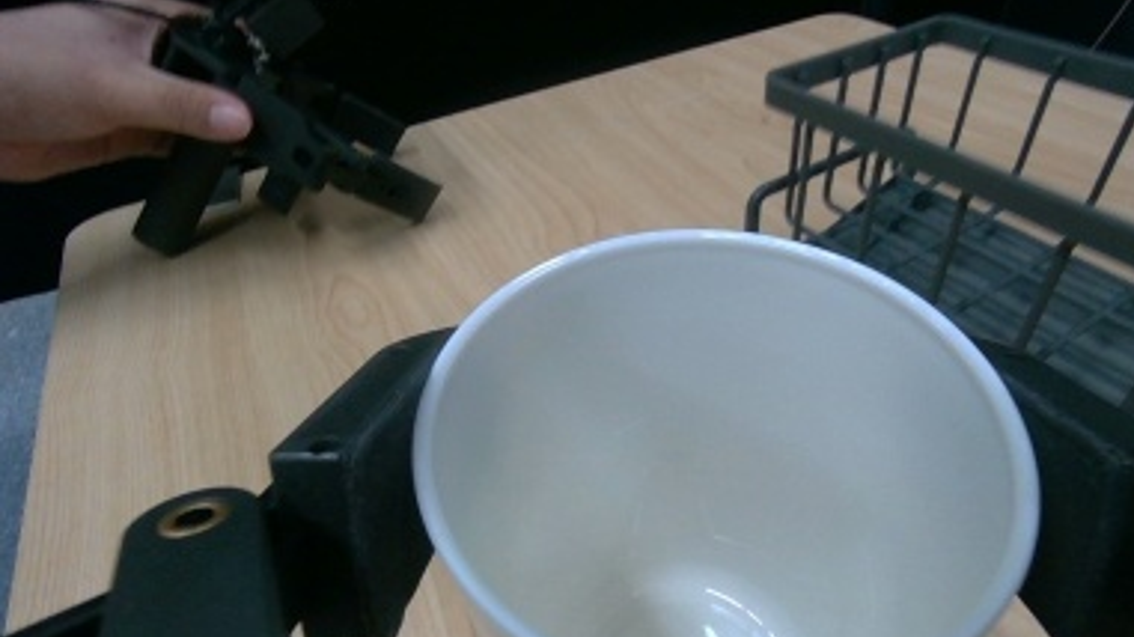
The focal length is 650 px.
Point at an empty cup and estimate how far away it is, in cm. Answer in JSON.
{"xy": [730, 462], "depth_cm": 12.9}
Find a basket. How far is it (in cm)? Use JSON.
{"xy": [1025, 209], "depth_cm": 15.0}
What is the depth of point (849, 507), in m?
0.109
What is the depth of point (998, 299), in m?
0.221
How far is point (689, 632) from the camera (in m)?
0.134
